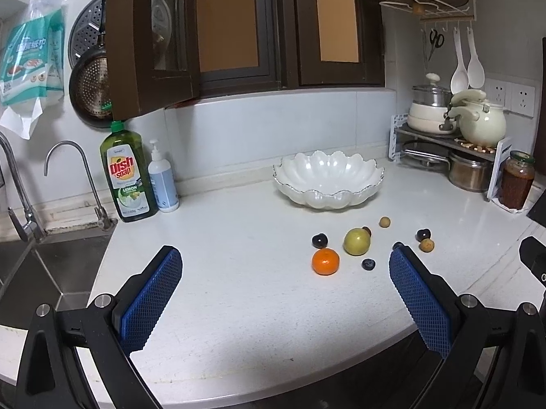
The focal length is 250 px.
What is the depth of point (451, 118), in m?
0.656
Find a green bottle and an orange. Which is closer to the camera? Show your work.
Green bottle: pixel (123, 157), depth ≈ 50.0 cm
Orange: pixel (325, 260), depth ≈ 37.8 cm
Depths: 37.8 < 50.0
Answer: orange
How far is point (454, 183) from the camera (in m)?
0.641
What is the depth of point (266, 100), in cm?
68.9
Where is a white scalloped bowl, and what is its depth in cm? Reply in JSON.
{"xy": [321, 181], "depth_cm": 70.9}
